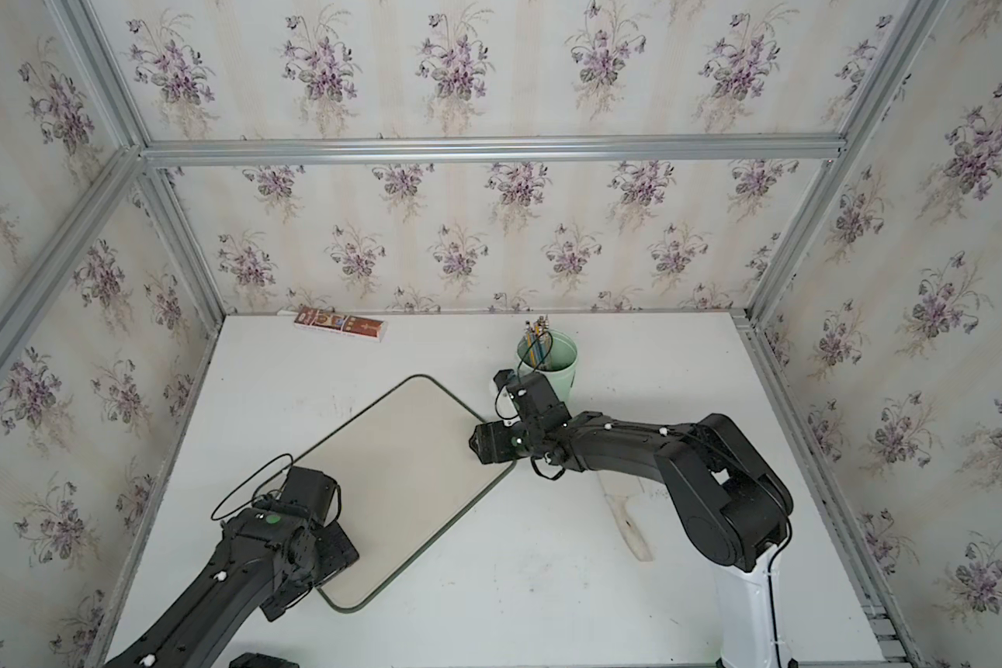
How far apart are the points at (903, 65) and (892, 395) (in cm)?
50.6
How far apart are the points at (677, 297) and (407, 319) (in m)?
0.599
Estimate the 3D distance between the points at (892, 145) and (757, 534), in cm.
74.0
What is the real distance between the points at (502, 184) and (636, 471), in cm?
62.7
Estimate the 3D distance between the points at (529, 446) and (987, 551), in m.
0.623
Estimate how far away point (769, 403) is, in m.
1.093
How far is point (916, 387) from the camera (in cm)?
87.9
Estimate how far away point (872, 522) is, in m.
0.952
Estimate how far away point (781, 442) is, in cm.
103.4
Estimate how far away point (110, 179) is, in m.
0.870
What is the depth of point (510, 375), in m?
0.926
